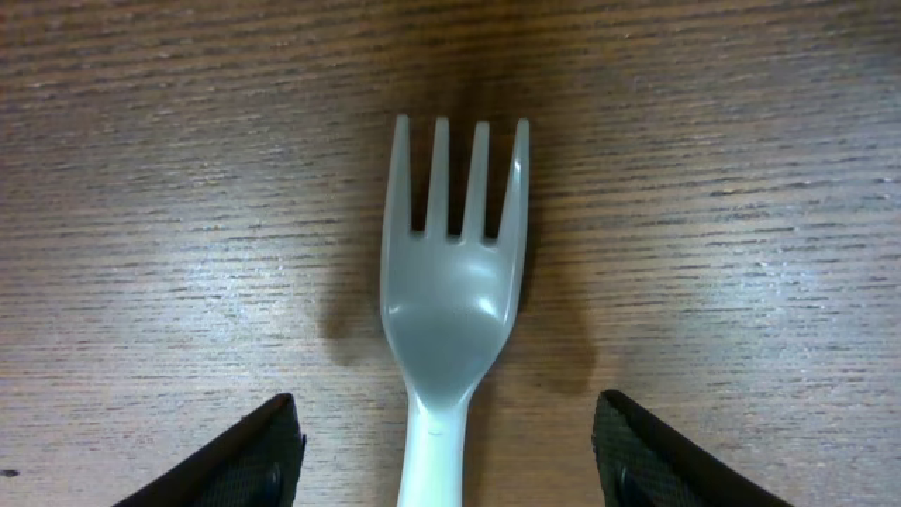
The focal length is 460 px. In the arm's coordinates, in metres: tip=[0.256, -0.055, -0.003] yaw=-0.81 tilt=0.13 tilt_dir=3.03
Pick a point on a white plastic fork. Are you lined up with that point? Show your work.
White plastic fork: pixel (452, 275)
Where the gripper would land: (447, 416)
Error right in the image: about 0.001 m
Error up in the image: about 0.034 m
Image right, in the arm's axes = (cos(yaw), sin(yaw)) = (cos(-0.81), sin(-0.81)) = (0.689, -0.724)
Image up, in the arm's axes = (-sin(yaw), cos(yaw)) = (0.724, 0.689)
Move = error right * image right + error up * image up = 0.001 * (0.689, -0.724) + 0.034 * (0.724, 0.689) = (0.025, 0.023) m
Target = tip + move = (0.256, -0.055) + (0.025, 0.023) = (0.281, -0.032) m
Length of the move = sqrt(0.025^2 + 0.023^2) = 0.034 m
Lined up (within 0.02 m)? 0.034 >= 0.02, so no
